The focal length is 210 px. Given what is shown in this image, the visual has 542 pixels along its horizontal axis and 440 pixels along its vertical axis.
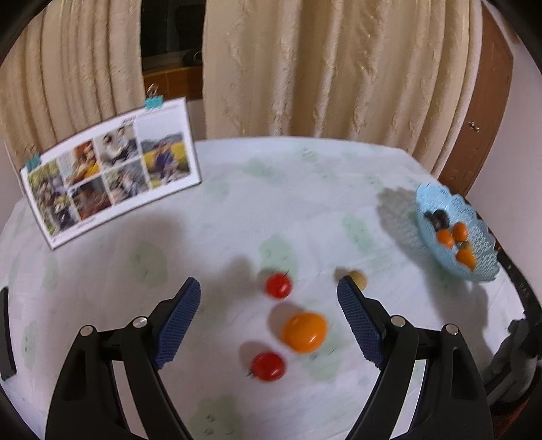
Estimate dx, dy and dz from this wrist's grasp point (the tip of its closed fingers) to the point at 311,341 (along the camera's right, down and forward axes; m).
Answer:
(0.035, 0.062, 0.019)

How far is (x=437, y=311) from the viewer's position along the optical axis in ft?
0.615

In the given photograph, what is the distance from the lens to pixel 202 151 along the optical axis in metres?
0.360

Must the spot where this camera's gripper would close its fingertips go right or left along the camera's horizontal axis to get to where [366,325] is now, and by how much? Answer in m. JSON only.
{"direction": "right", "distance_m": 0.040}

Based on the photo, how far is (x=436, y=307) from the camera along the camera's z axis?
0.192m

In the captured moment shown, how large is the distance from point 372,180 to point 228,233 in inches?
11.79

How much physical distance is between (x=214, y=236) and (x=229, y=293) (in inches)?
3.09

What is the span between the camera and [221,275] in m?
0.215

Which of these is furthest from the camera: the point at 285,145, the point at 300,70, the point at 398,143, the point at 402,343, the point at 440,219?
the point at 398,143

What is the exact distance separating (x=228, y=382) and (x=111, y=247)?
0.717 ft

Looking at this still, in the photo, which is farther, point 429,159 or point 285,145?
point 429,159

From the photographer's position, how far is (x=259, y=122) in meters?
0.559

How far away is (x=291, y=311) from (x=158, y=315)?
14.7 cm

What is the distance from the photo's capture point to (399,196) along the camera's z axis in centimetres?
35.0

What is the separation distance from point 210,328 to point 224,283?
52mm

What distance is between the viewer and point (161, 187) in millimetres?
283

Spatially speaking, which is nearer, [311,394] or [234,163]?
[311,394]

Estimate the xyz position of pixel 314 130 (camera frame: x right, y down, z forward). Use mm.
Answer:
(143, -289, 592)

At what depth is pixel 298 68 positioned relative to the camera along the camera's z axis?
1.702 feet

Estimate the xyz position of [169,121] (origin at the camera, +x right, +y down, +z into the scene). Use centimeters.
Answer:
(-14.3, -14.7, 25.0)

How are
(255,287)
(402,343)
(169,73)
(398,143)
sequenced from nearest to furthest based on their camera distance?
(402,343)
(255,287)
(169,73)
(398,143)

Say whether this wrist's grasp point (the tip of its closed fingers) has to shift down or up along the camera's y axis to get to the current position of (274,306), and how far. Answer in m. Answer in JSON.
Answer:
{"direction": "down", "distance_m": 0.047}

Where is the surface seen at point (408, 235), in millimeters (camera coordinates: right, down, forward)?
(223, 19, 279)

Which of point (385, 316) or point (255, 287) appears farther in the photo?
point (255, 287)

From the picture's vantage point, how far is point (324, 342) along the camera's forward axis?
0.171 metres

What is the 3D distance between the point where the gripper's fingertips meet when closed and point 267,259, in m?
0.104

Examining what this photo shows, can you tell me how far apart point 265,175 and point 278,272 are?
0.185 m
